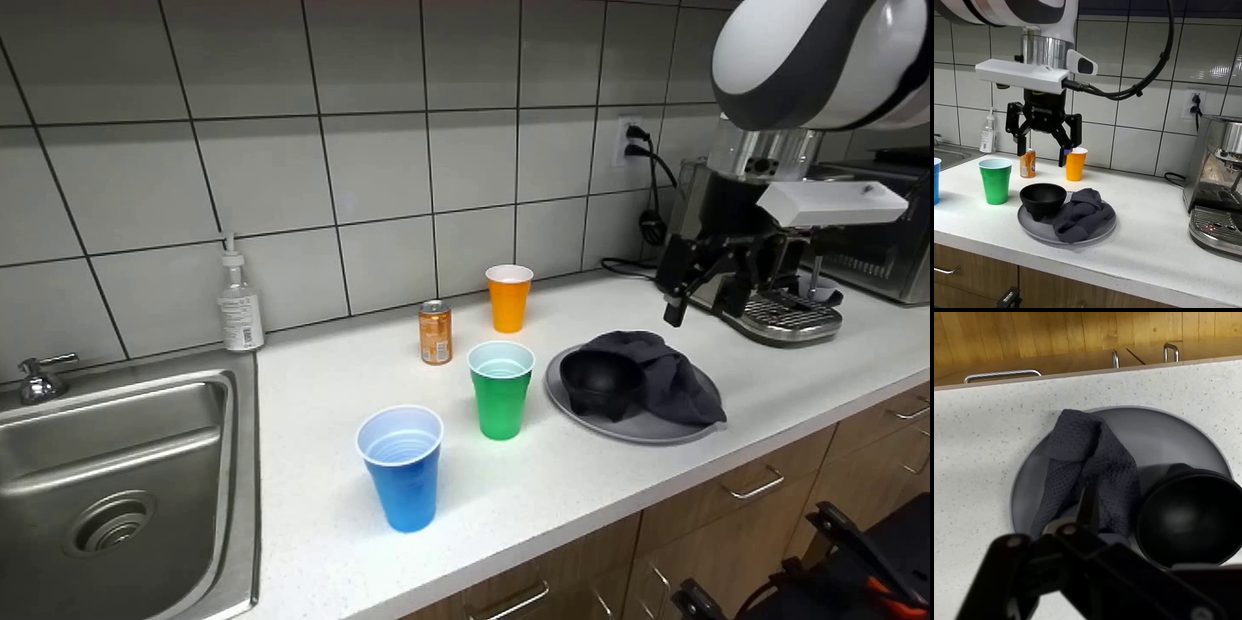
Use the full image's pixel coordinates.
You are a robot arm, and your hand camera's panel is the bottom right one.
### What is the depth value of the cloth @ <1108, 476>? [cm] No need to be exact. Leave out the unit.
33

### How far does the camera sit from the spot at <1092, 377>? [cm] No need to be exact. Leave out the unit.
32

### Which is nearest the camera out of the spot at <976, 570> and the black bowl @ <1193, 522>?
black bowl @ <1193, 522>

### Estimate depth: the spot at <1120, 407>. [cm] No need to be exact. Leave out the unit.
32

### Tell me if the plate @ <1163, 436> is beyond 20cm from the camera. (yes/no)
Yes.

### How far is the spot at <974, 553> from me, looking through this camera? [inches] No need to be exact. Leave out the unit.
16

